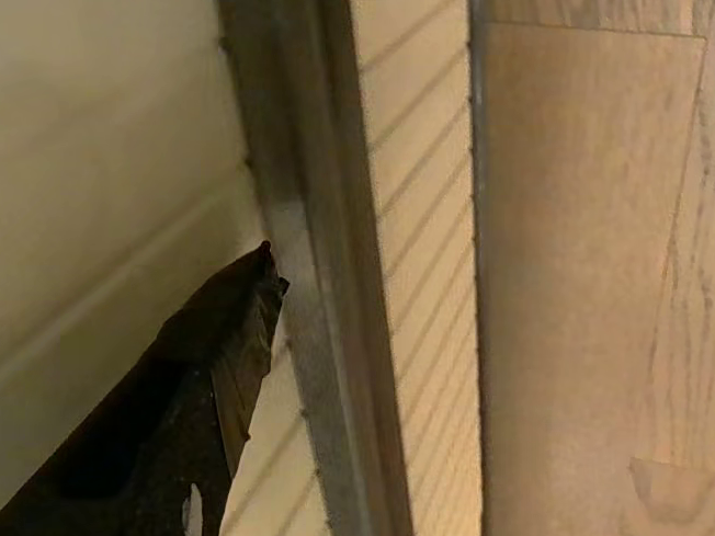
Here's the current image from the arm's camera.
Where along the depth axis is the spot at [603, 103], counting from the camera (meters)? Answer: 0.367 m.
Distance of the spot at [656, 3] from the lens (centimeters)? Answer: 33.2 cm.
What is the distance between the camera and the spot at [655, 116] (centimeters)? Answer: 35.9 cm.
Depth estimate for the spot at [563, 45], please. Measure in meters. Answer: 0.360 m.
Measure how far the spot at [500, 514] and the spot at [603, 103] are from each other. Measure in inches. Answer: 14.5 in.
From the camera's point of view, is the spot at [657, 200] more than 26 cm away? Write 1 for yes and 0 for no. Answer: 1
